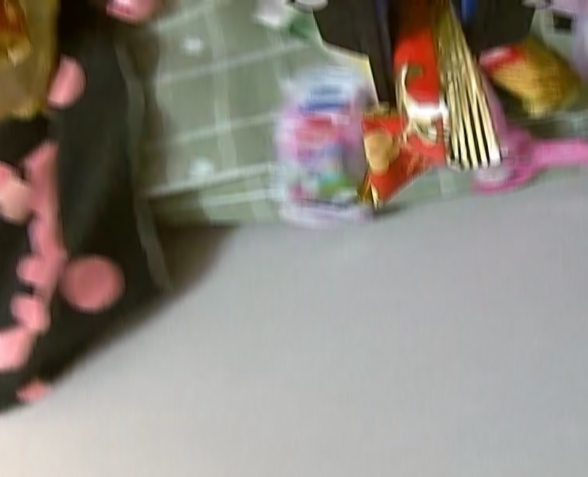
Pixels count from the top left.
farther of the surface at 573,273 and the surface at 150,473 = The surface at 150,473
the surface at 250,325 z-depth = 31.5 cm
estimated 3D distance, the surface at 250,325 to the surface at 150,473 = 11.9 cm
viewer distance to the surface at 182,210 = 40.2 cm
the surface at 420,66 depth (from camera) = 9.5 cm
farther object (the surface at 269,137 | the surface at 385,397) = The surface at 269,137
